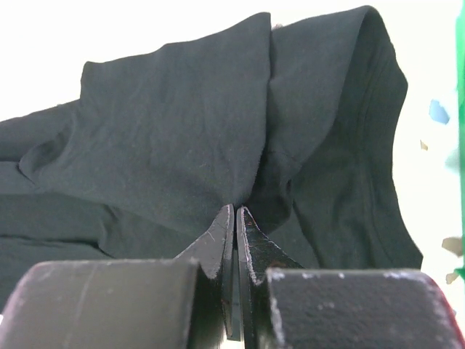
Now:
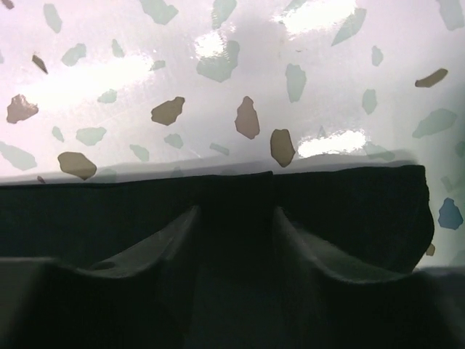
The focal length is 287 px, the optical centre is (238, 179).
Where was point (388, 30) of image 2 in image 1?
out of view
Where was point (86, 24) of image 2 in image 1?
out of view
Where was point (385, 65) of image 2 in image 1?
out of view
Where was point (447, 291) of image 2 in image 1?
on the gripper
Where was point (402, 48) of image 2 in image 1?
out of view
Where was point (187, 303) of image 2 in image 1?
on the gripper
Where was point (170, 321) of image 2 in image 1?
on the gripper
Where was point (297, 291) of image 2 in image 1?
on the gripper
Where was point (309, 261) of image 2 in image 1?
on the gripper
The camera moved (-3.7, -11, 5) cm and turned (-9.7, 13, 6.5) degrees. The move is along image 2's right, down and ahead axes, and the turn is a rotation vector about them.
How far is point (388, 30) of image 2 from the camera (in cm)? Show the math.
Match in image 1: out of view, so can't triangulate
Depth by eye ≈ 12.4 cm
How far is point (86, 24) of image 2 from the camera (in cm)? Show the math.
Match in image 1: out of view, so can't triangulate
Depth by eye ≈ 12.8 cm
